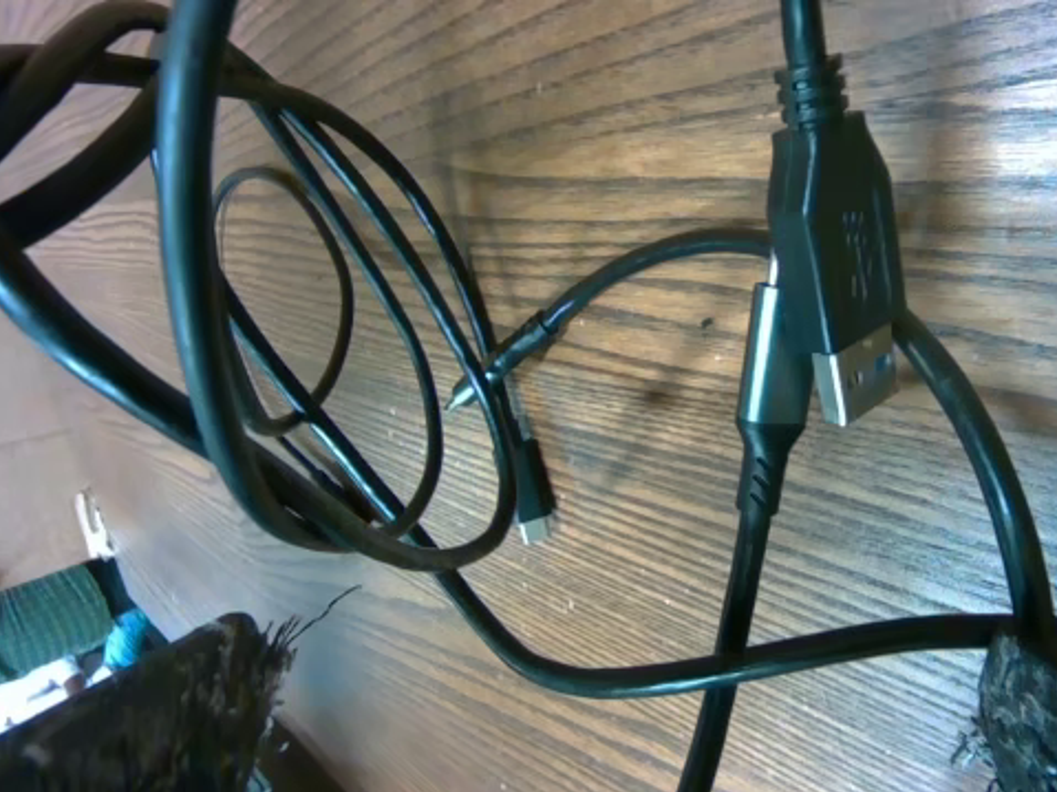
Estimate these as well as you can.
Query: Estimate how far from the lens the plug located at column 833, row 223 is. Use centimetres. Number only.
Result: 8.9
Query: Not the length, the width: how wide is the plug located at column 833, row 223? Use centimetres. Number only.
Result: 1.7
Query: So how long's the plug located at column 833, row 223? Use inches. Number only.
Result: 1.7
